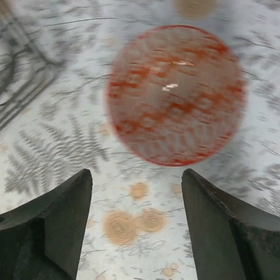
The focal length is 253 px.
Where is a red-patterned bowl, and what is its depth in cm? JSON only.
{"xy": [175, 93], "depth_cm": 24.6}
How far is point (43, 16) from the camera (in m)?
0.286
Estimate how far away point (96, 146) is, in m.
0.298
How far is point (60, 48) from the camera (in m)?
0.288
